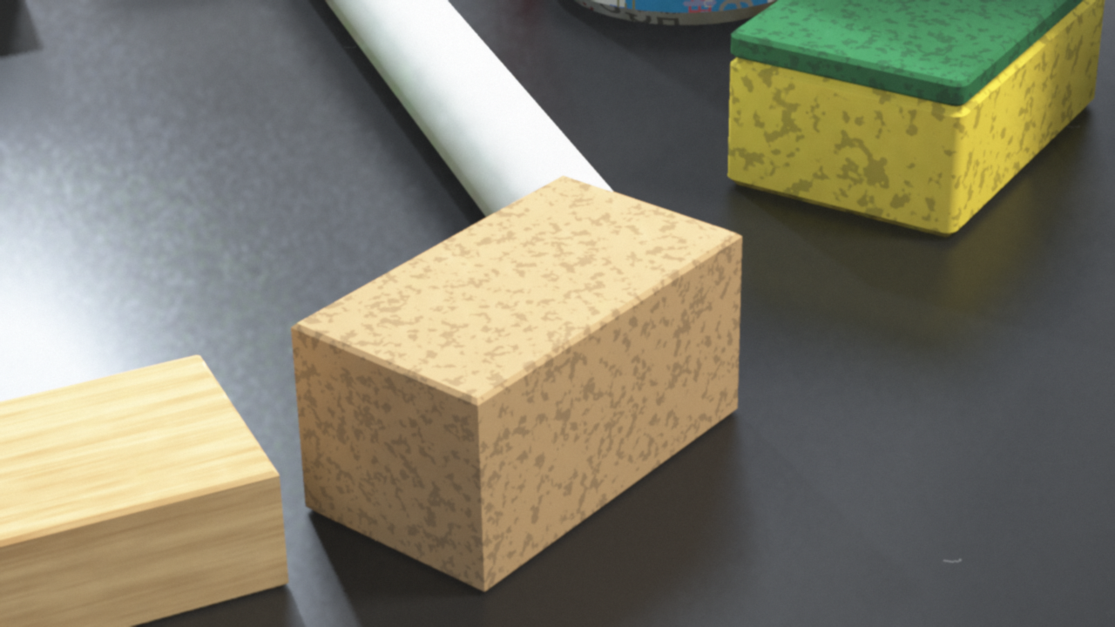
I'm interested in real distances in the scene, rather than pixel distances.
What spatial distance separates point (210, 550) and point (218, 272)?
0.404 feet

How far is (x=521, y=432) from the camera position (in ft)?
1.288

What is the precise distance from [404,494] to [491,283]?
0.137ft

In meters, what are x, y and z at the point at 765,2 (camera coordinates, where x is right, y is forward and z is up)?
(0.055, 0.619, 0.083)

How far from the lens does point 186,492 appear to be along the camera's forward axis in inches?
15.16

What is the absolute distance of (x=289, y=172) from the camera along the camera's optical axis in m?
0.546

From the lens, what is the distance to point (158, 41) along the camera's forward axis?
24.33 inches

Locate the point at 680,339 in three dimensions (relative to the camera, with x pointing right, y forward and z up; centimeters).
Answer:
(2.3, 42.5, -0.5)

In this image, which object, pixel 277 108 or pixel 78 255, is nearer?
pixel 78 255

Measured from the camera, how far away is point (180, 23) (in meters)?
0.629

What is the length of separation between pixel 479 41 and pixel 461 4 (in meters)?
0.086

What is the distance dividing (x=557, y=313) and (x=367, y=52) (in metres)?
0.197

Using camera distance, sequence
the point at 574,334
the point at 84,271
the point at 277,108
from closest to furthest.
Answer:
1. the point at 574,334
2. the point at 84,271
3. the point at 277,108

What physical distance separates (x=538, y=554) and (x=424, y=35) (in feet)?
0.605

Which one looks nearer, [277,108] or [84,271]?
[84,271]

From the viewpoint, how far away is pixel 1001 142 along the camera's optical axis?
521 millimetres

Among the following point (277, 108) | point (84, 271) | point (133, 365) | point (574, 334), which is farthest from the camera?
point (277, 108)

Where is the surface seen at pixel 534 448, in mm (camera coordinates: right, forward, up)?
(-4, 397, -23)

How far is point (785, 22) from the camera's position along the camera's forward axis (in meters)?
0.523

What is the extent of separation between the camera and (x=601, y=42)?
613mm

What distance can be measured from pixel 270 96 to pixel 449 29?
5.7 cm

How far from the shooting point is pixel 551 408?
0.398 m
